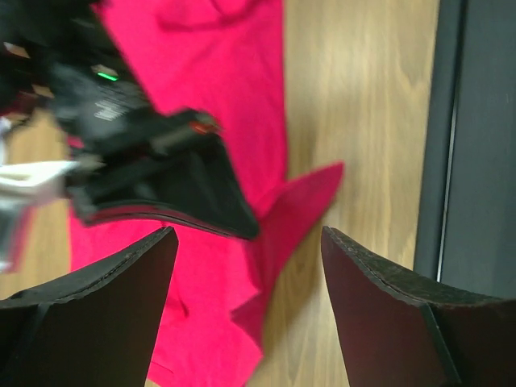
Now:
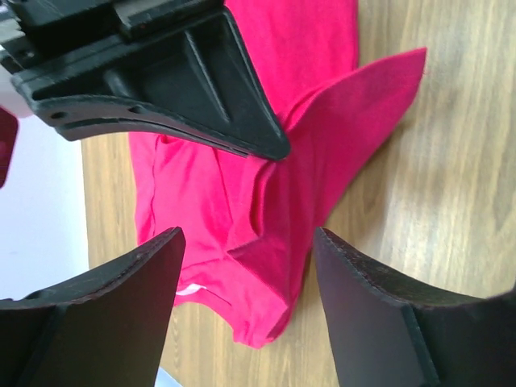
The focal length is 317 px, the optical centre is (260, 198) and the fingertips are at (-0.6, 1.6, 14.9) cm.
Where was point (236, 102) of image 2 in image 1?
[224, 199]
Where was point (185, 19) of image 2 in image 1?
[194, 146]
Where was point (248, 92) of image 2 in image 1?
[231, 192]
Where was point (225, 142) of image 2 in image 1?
[216, 227]
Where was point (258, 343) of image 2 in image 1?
out of view
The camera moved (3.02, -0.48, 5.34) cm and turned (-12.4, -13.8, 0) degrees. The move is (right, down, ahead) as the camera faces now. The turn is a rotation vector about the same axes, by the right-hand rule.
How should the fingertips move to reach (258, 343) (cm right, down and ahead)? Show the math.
Same point in image 1: out of view, so can't triangulate
Depth ≈ 35.0 cm
Right of the camera ≈ -0.2 cm
Down from the camera ≈ 16.2 cm
From the fingertips = (right, down, depth) - fingertips = (-0.2, 16.2, 35.0) - (-0.6, 1.6, 14.9) = (0.4, 14.6, 20.1) cm
If I closed now, would that point be between the fingertips? no
